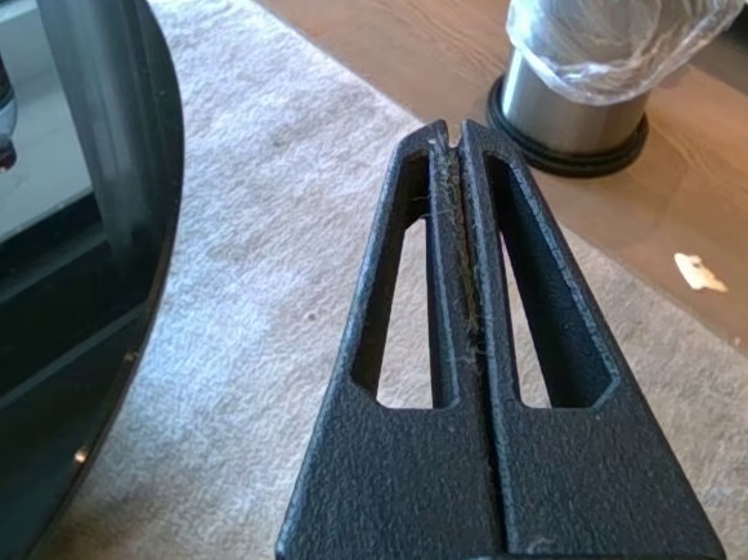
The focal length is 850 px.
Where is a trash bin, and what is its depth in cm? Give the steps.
Position in the image: (595, 17)
Endpoints: (511, 2), (706, 42)
Span in pixels = √((706 − 511)² + (42 − 2)²) = 199 px
Physical span ≈ 23.7 cm
Distance = focal length × physical span ÷ span in pixels = 850 × 23.7 ÷ 199 = 101.2 cm
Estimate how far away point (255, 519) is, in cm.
80.4
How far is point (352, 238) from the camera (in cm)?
103.7
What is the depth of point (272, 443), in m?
0.857
